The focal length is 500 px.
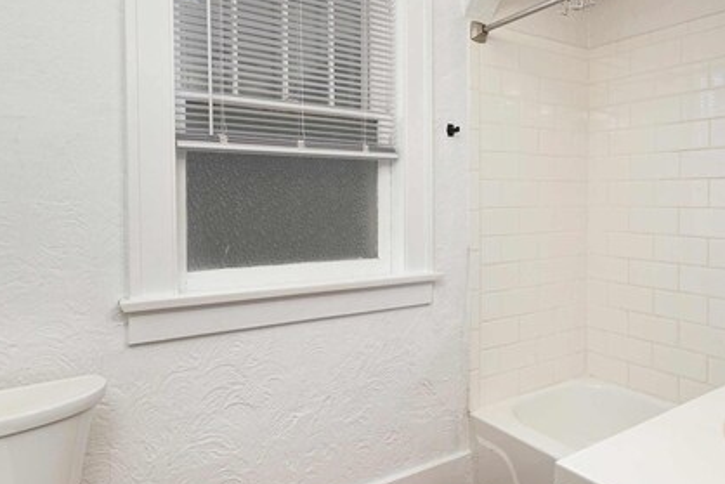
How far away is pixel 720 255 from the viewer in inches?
70.6

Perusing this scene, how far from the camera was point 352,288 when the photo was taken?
5.61ft

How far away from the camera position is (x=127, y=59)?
1.36 meters

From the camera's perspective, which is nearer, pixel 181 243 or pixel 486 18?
pixel 181 243

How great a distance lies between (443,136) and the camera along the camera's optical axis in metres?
1.85

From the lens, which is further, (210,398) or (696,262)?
(696,262)

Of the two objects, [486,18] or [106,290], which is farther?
[486,18]

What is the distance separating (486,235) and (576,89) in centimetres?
87

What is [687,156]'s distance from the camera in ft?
6.15

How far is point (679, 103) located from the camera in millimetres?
1882

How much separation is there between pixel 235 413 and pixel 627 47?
2137 mm

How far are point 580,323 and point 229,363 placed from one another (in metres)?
1.63

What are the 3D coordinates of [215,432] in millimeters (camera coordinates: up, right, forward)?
(-551, -414, 1564)

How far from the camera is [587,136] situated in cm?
226

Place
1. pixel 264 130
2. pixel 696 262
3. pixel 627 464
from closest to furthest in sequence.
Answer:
pixel 627 464
pixel 264 130
pixel 696 262

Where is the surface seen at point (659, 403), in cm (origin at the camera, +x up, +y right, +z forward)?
(-69, 129, 206)

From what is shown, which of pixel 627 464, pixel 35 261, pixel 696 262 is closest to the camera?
pixel 627 464

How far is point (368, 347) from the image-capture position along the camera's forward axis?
1.78 meters

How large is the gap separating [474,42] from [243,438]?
161cm

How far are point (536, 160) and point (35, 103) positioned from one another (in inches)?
68.6

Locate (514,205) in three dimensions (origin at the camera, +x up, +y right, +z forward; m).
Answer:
(0.16, 0.65, 2.05)

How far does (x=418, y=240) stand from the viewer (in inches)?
72.4

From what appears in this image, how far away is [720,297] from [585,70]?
1167 mm
